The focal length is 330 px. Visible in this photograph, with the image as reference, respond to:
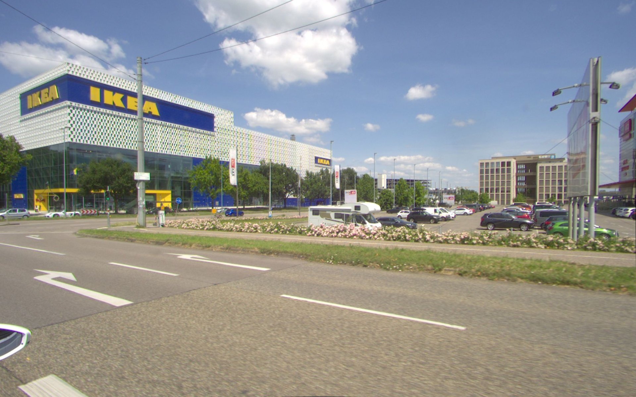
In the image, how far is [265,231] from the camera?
17.5 m

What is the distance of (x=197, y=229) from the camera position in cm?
2051

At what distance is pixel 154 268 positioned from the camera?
8014mm

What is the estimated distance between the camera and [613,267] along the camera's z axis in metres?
7.18

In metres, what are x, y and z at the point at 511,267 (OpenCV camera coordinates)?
(4.32, 1.37, 7.28)

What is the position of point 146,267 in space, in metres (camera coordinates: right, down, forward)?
(-4.26, 1.51, 8.08)

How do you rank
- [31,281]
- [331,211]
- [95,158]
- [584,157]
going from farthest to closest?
[95,158], [331,211], [584,157], [31,281]

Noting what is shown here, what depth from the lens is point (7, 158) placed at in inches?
2272

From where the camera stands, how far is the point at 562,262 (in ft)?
24.9

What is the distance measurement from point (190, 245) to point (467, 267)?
9803 millimetres

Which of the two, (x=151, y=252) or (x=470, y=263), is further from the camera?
(x=151, y=252)

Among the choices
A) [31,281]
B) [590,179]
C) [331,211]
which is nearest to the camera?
[31,281]

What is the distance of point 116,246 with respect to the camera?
12.5 meters

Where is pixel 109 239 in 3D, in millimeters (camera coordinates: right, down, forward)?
(-9931, 1609, 15443)

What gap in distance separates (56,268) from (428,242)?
39.2 ft

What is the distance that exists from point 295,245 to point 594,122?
1029cm

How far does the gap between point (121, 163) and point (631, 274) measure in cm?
7722

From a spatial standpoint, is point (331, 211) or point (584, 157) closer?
point (584, 157)

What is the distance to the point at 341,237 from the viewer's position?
1481 centimetres

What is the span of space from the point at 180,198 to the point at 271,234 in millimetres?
23042

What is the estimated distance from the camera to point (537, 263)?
24.6 feet

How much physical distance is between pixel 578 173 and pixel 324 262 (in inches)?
442

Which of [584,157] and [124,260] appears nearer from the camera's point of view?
[124,260]
